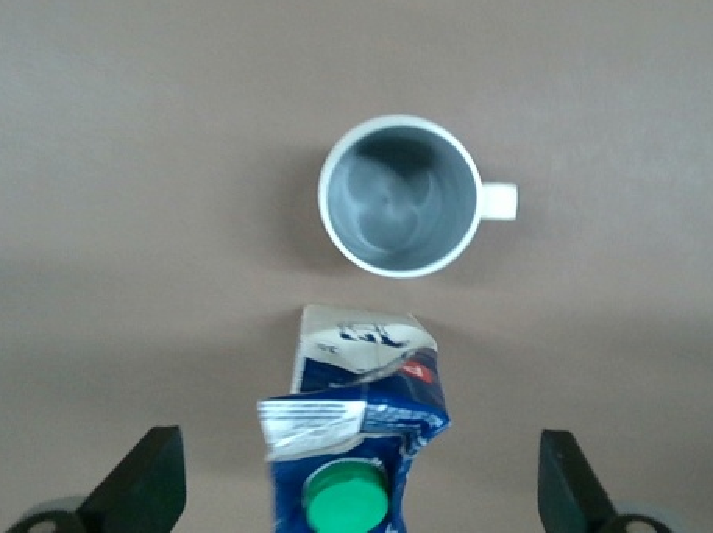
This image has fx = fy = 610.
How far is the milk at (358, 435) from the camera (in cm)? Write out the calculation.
Real span ~ 6.5 cm
Edge pixels: (266, 442), (444, 429)
Span in the image = sqrt((444 - 266)**2 + (442 - 429)**2) = 178 px
Depth = focal length * real span / span in the image = 610 * 6.5 / 178 = 22.3 cm
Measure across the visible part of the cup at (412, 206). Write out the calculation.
Real span ~ 8.3 cm
Edge pixels: (336, 143), (464, 250)
Span in the image = sqrt((464 - 336)**2 + (250 - 143)**2) = 167 px
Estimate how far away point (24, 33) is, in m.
0.368
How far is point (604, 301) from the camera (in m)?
0.413
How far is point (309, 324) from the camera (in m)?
0.352
